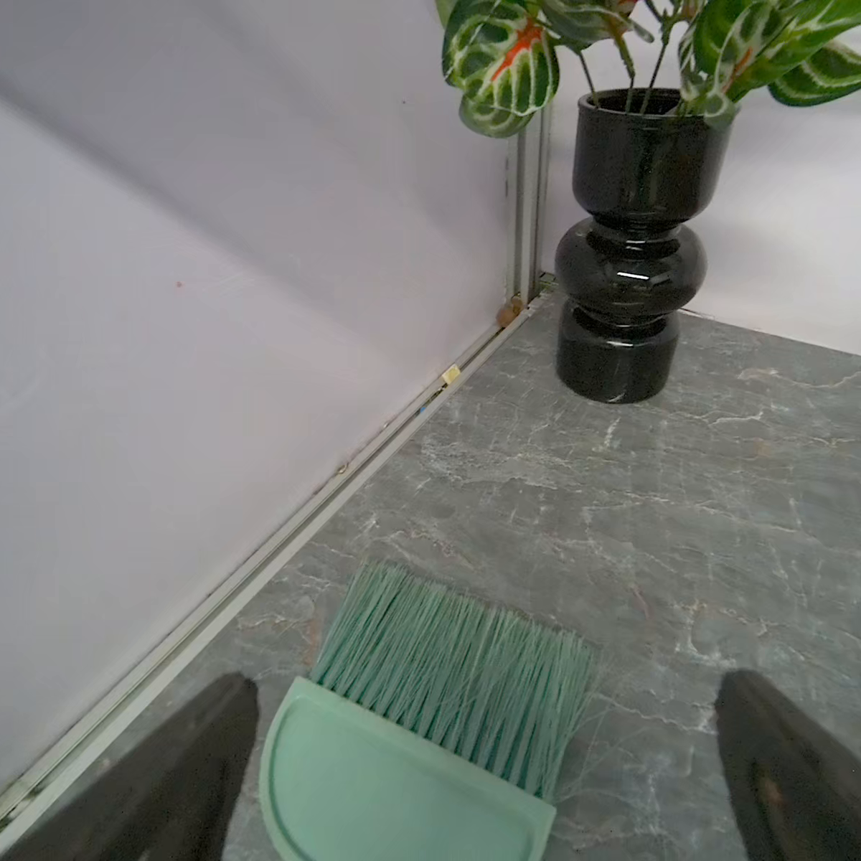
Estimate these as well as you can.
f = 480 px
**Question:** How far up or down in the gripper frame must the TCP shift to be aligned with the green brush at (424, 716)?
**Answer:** 11.5 centimeters down

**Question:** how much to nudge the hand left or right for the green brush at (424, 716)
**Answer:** 2.2 centimeters left

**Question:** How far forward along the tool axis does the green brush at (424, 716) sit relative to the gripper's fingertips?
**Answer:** 7.2 centimeters

